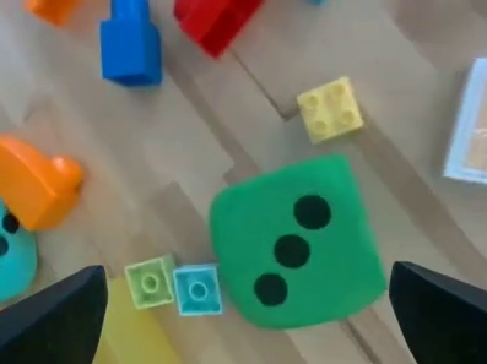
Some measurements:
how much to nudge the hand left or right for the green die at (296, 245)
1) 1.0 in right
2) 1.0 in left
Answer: 1) 1.0 in right
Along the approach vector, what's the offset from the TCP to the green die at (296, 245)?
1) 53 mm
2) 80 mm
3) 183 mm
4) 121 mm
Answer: 2) 80 mm
